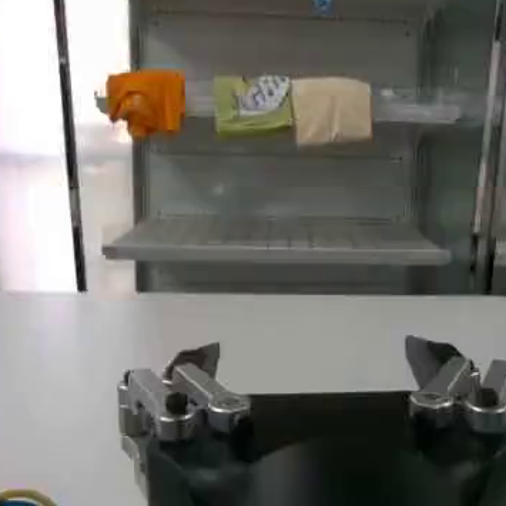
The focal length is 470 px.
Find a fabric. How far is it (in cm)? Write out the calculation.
Position in the image: (146, 93)
Edges: (107, 104), (183, 104)
Size in the image = 183 - 107 = 76 px
Actual size: about 18.4 cm
Distance from the camera = focal length * actual size / size in the image = 470 * 18.4 / 76 = 113.8 cm
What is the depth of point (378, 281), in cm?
160.6
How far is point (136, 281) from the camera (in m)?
1.586
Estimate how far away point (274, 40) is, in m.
1.501
